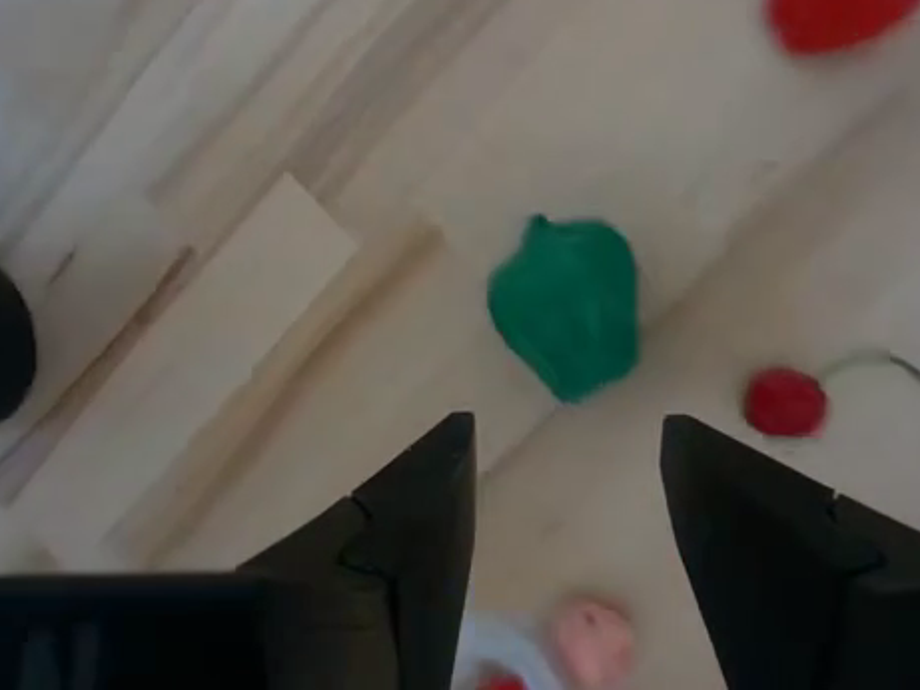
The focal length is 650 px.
Query: narrower than 1 centimeter, the small red cherry at pixel <783, 403>?
Result: no
